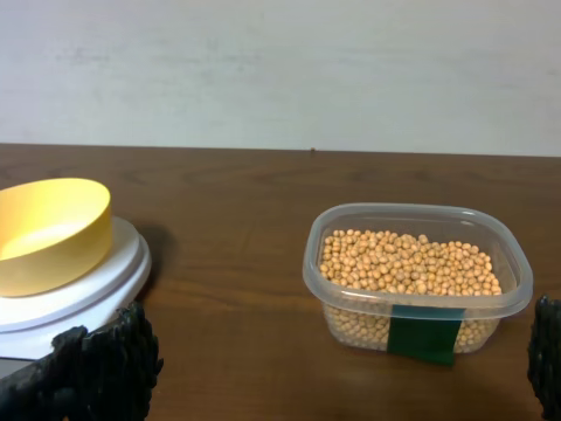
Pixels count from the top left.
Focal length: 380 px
### Should a person facing the camera turn right to look at the bowl at <39, 227>?
yes

### If you had to point to where the bowl at <39, 227> isn't, would you point right or left of centre?
right

